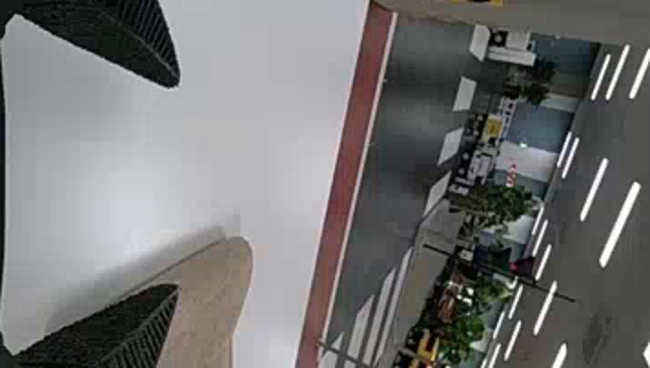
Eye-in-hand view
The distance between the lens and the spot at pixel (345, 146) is 114.1 in.
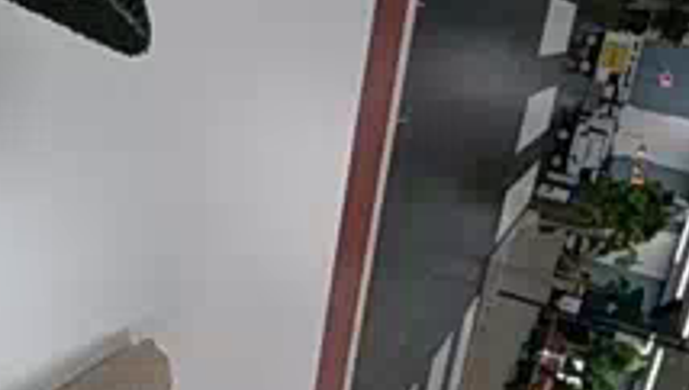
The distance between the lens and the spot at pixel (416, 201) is 155.2 in.
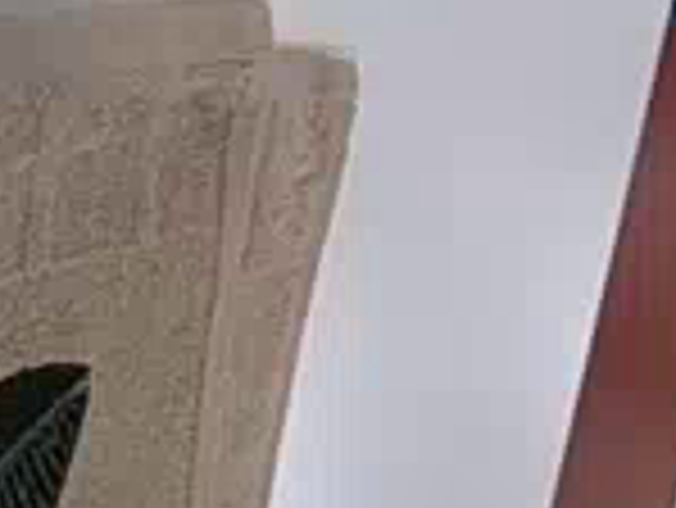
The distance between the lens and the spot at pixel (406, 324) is 14.6 in.
